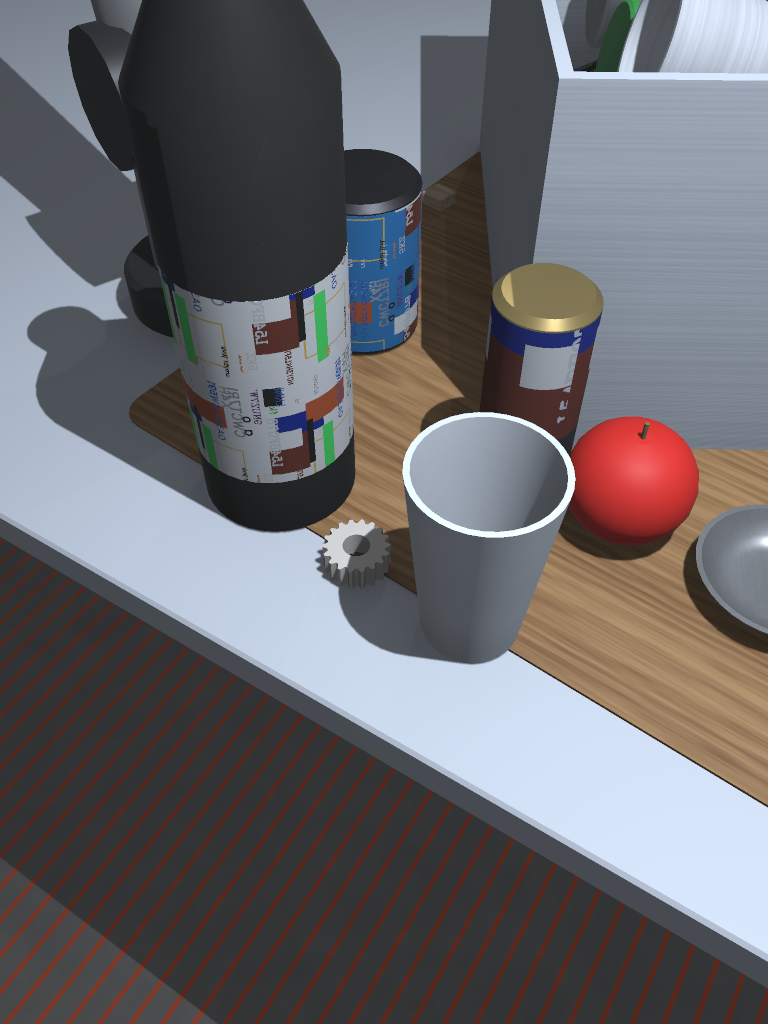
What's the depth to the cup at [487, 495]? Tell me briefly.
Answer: Roughly 0.437 m from the viewpoint.
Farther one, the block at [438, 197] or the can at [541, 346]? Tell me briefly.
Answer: the block
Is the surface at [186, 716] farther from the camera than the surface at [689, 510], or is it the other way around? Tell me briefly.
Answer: The surface at [186, 716], I'd say.
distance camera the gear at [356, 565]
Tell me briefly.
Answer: Its depth is about 0.472 m.
